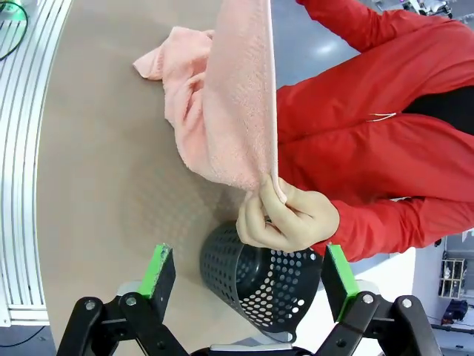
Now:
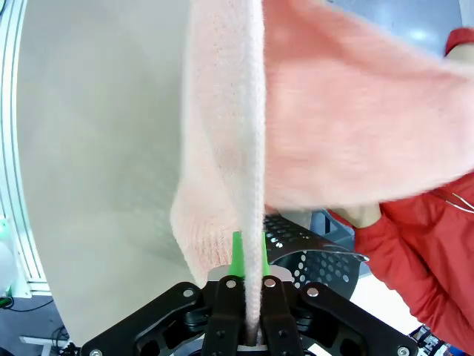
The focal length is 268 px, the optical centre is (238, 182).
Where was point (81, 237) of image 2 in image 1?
[86, 240]
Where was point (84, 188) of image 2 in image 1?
[95, 192]
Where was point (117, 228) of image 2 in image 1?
[120, 231]
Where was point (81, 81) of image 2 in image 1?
[103, 106]
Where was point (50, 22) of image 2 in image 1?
[80, 57]
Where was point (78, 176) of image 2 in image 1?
[92, 182]
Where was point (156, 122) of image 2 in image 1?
[157, 145]
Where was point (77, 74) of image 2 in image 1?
[99, 100]
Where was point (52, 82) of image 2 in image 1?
[78, 103]
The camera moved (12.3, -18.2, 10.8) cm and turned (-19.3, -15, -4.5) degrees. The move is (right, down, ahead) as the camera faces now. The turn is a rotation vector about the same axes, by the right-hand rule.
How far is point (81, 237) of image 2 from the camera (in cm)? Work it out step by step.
Match in image 1: (86, 240)
Lens distortion: too large to triangulate
Estimated depth ≈ 44.1 cm
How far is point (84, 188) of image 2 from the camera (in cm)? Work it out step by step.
Match in image 1: (95, 192)
Lens distortion: too large to triangulate
Estimated depth ≈ 42.2 cm
